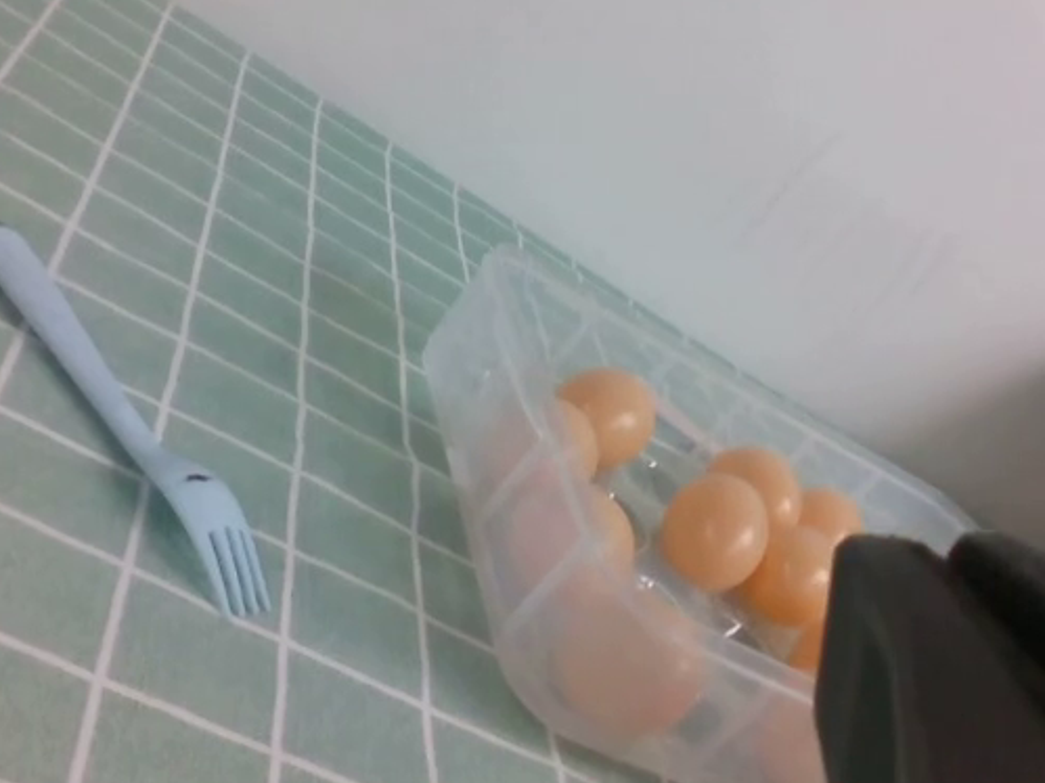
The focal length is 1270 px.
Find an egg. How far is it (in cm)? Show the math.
Location: (717, 528)
Opposite edges: (676, 569), (755, 491)
Size in the image = √((755 - 676)² + (569 - 491)²) = 111 px
Physical size ≈ 4.3 cm
Distance = focal length · physical size / size in the image = 1270 · 4.3 / 111 = 49.2 cm
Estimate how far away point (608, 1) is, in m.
0.696
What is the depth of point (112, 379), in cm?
35.8
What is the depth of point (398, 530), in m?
0.402
